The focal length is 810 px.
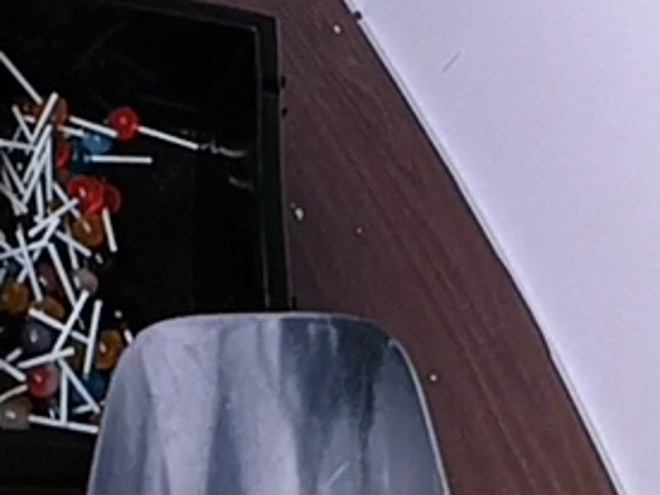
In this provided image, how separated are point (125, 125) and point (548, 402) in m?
0.390

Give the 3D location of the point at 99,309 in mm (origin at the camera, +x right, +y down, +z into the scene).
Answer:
(-88, 23, 301)

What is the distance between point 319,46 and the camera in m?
0.646

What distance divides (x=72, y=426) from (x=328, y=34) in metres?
0.467

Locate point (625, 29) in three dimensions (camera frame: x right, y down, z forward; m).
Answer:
(0.214, -0.162, 0.553)

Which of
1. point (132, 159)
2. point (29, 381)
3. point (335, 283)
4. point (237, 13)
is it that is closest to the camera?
point (29, 381)

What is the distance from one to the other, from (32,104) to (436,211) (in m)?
0.370

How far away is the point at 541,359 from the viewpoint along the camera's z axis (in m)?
0.605

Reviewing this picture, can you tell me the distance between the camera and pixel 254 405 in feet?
0.455

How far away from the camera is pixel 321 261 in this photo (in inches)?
20.47

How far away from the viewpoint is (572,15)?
0.581 m

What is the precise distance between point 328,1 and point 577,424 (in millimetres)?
408

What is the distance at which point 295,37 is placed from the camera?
63.2 cm

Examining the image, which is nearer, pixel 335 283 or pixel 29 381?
pixel 29 381

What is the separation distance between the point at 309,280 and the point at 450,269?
134 millimetres

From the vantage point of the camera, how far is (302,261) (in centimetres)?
51.1

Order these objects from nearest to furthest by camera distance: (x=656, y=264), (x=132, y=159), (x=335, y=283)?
(x=132, y=159) < (x=335, y=283) < (x=656, y=264)

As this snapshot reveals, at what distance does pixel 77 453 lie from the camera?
25.5 cm

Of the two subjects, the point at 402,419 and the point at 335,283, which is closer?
the point at 402,419

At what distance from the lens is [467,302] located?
1.925ft

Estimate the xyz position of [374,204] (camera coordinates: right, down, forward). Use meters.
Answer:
(0.032, -0.031, 0.581)

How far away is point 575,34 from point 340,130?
0.193 metres

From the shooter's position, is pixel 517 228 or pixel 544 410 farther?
pixel 517 228
